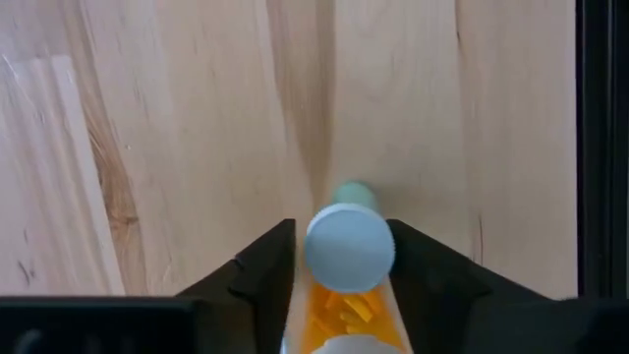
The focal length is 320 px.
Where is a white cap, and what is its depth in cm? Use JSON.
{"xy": [350, 247], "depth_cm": 8.4}
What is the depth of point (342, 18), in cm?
14.3
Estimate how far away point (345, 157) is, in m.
0.15
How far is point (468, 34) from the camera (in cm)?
14.3
